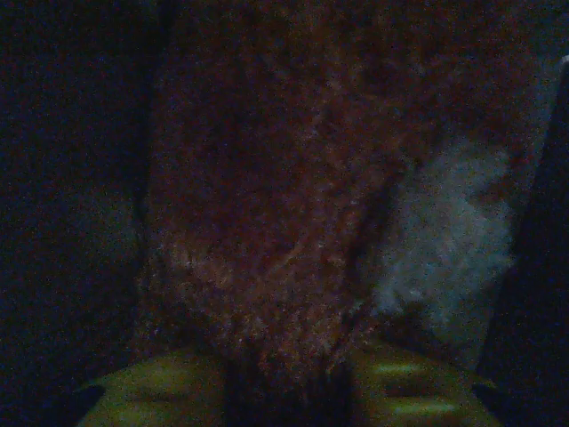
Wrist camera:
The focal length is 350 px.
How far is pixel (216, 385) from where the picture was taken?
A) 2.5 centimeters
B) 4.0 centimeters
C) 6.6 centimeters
C)
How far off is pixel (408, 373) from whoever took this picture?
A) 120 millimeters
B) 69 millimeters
B)
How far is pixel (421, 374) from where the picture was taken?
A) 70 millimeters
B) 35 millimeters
A)
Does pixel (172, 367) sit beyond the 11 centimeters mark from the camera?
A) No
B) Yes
A)
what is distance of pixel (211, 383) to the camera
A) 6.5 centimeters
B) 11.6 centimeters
A)
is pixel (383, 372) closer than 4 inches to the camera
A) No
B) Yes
B)
